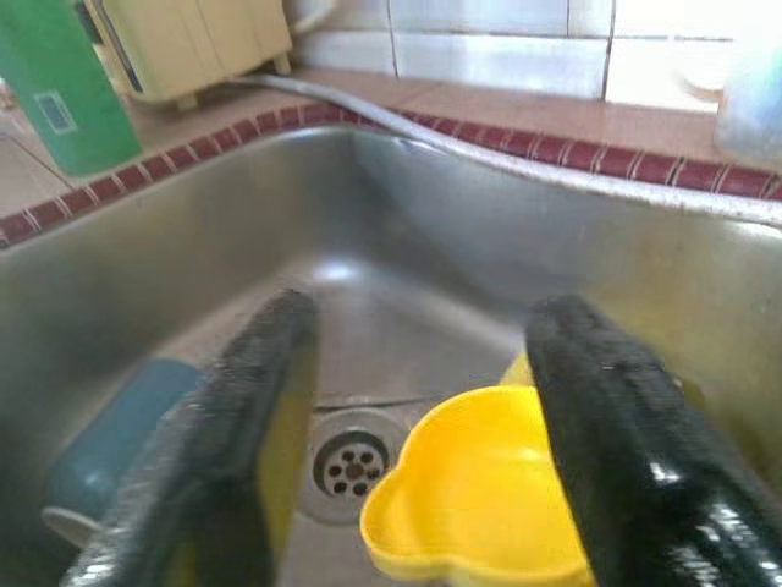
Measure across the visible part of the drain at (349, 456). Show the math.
Real size ≈ 8.1 cm
Edges: (323, 521), (369, 410)
Size in pixels = √((369 - 323)² + (521 - 410)²) = 120 px
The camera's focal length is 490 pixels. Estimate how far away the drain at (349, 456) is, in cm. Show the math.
Depth = focal length × real size / size in pixels = 490 × 8.1 / 120 = 33.1 cm
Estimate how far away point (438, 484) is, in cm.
24.6
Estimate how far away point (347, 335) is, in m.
0.422
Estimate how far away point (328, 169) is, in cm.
40.3
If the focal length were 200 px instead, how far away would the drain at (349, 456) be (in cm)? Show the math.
Depth = focal length × real size / size in pixels = 200 × 8.1 / 120 = 13.5 cm
